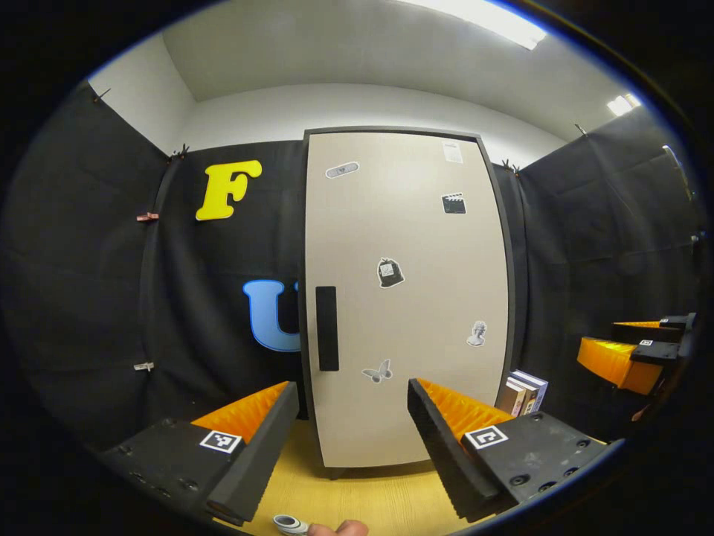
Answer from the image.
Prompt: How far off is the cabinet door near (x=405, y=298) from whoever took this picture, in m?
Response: 0.388 meters

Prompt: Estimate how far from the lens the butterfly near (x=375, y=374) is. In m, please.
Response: 0.371 meters

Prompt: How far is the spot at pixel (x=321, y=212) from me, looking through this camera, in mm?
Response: 411 millimeters

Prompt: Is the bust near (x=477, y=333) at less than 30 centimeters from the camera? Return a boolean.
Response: false

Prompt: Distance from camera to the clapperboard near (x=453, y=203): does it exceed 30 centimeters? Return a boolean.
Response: true

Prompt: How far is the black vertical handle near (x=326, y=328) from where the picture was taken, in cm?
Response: 38.3 centimeters

